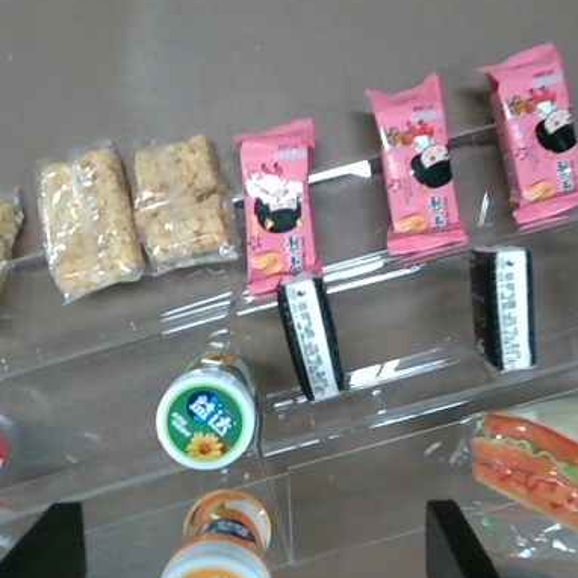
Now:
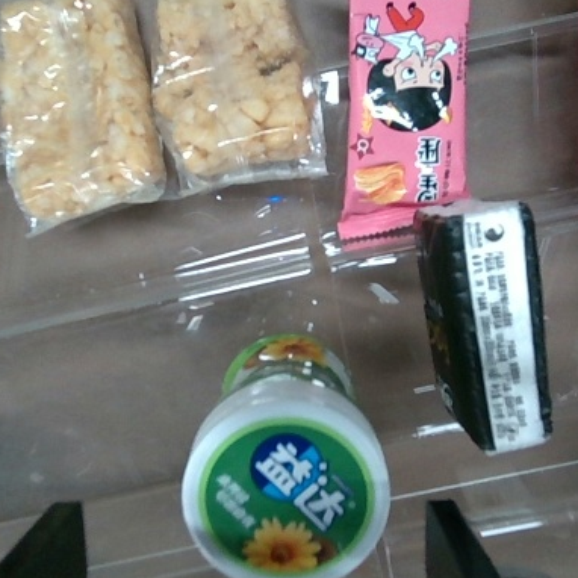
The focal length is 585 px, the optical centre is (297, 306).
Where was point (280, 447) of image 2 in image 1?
[199, 397]
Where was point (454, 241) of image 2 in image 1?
[282, 297]
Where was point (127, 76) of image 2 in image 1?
[119, 207]
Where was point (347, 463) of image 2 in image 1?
[231, 403]
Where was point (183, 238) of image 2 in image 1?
[158, 298]
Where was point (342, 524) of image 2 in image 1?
[231, 433]
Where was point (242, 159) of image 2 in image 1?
[187, 253]
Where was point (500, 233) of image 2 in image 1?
[303, 292]
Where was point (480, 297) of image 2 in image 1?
[298, 323]
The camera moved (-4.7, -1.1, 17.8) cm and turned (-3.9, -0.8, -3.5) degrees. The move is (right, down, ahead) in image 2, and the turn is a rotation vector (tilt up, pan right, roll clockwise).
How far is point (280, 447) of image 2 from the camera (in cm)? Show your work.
In image 1: (199, 397)
Lens distortion: small
With the camera's turn undone = (199, 397) rotated by (3.9, 0.8, 3.5) degrees = (204, 351)
Disparity in y = 351 - 447 = -96 px
Pixels from centre = 351 - 306 = 45 px
Depth = (focal length × move down - pixels from centre × move ahead) / disparity = (585 × (-1.1) - 45 × 17.8) / (-96) = (-643.5 - 801) / (-96) = -1444.5 / (-96) = 15.0 cm
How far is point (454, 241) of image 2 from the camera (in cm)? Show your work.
In image 1: (282, 297)
Lens distortion: small
With the camera's turn undone = (282, 297) rotated by (3.9, 0.8, 3.5) degrees = (292, 256)
Disparity in x = 292 - 454 = -162 px
Pixels from centre = 292 - 297 = -5 px
Depth = (focal length × move right - pixels from centre × move ahead) / disparity = (585 × (-4.7) - (-5) × 17.8) / (-162) = (-2749.5 - (-89)) / (-162) = -2660.5 / (-162) = 16.4 cm
